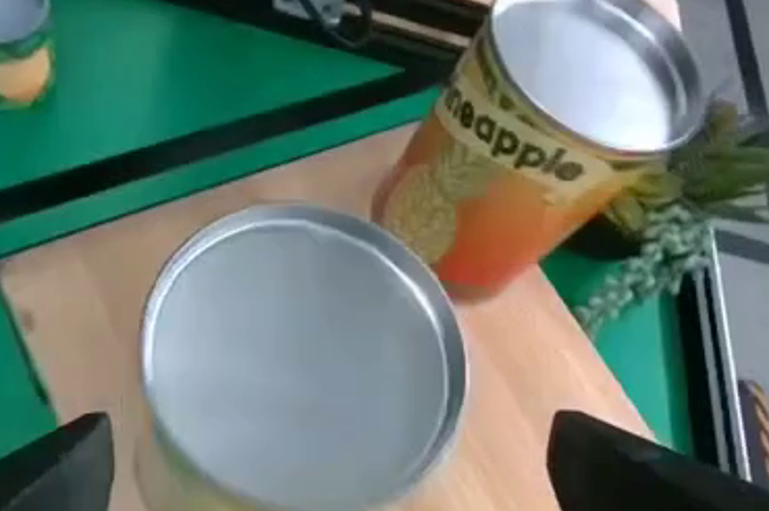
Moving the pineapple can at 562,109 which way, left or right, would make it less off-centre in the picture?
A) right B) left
B
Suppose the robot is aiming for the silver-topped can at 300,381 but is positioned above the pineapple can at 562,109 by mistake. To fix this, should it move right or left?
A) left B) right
A
